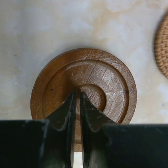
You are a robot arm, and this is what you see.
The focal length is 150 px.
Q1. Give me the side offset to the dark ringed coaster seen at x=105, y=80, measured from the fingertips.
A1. 2.8 cm to the right

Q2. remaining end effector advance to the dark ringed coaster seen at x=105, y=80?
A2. 1.2 cm

